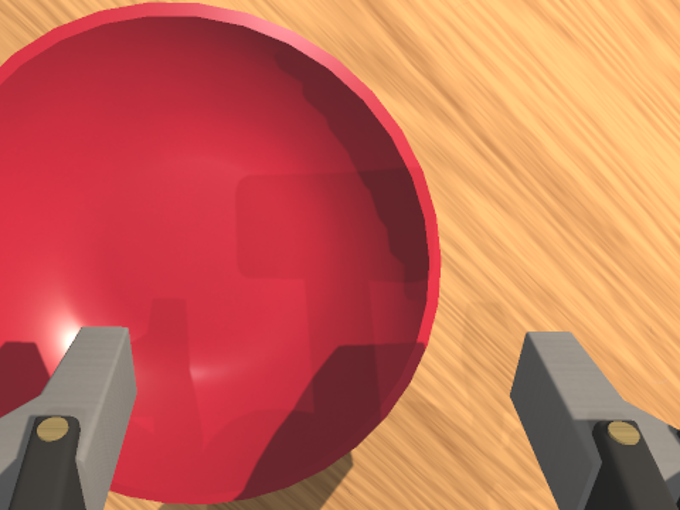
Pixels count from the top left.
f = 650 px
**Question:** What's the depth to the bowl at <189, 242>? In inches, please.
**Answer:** 7.4 inches

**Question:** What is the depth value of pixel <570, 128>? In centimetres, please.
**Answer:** 19.0 centimetres

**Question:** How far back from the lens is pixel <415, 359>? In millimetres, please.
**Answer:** 172 millimetres

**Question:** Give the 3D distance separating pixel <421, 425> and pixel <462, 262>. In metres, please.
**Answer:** 0.055 metres

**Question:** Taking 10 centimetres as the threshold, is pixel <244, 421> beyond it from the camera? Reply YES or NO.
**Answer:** YES

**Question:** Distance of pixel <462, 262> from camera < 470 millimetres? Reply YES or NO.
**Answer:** YES

